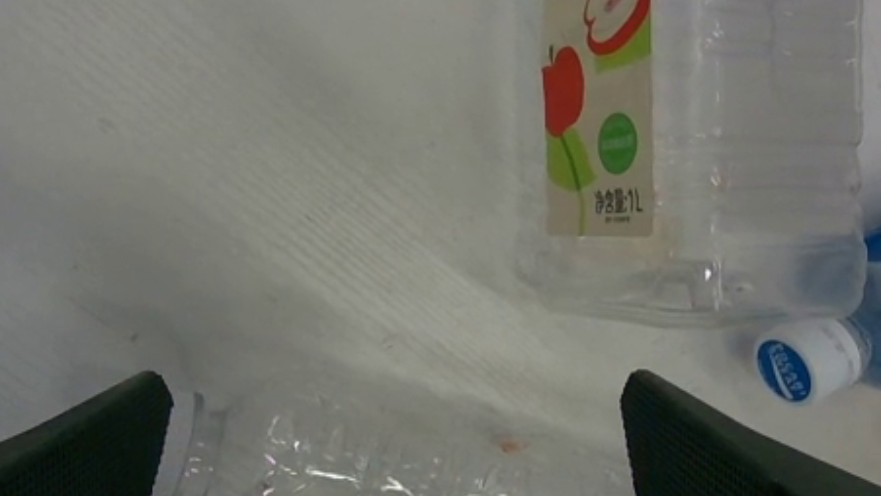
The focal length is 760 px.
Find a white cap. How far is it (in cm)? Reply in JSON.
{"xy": [811, 360], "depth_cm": 26.4}
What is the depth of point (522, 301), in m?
0.269
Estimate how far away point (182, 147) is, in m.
0.223
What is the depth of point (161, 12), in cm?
21.8
